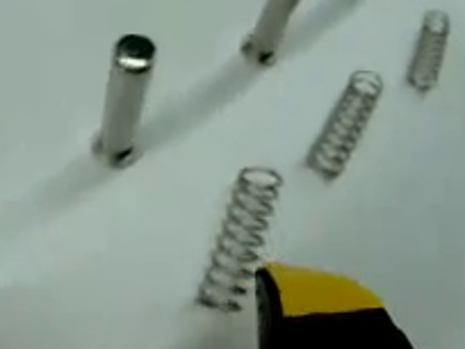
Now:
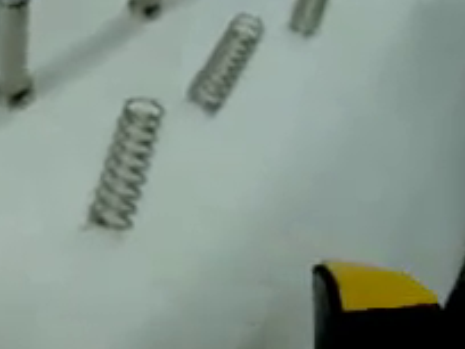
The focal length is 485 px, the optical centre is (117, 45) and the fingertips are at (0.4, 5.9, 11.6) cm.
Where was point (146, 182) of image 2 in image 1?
[259, 259]
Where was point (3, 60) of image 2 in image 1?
[111, 118]
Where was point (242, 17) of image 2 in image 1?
[363, 72]
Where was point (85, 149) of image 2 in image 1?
[193, 216]
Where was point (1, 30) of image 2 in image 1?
[113, 90]
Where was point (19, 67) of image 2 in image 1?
[129, 127]
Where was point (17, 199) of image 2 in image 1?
[118, 272]
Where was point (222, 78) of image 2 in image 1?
[340, 141]
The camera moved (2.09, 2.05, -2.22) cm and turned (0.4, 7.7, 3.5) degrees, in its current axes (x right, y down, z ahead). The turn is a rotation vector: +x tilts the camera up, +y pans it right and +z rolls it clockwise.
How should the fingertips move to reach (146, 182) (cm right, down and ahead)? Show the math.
In image 1: (259, 259)
Lens distortion: too large to triangulate
Depth by eye ~ 17.7 cm
Right of the camera = (x - centre x) * depth / focal length = (146 - 117) * 17.7 / 485 = 1.1 cm
Down from the camera = (y - centre y) * depth / focal length = (182 - 45) * 17.7 / 485 = 5.0 cm
Offset = (right, down, depth) - fingertips = (1.1, 5.0, 17.7) - (0.4, 5.9, 11.6) = (0.7, -0.9, 6.1) cm
Is that point where the fingertips would close? no
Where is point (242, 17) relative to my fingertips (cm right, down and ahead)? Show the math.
In image 1: (363, 72)
Lens distortion: too large to triangulate
Depth by eye ~ 22.9 cm
Right of the camera ~ 6.1 cm
Down from the camera ~ -1.4 cm
Offset = (right, down, depth) - fingertips = (6.1, -1.4, 22.9) - (0.4, 5.9, 11.6) = (5.7, -7.3, 11.3) cm
Is that point where the fingertips would close? no
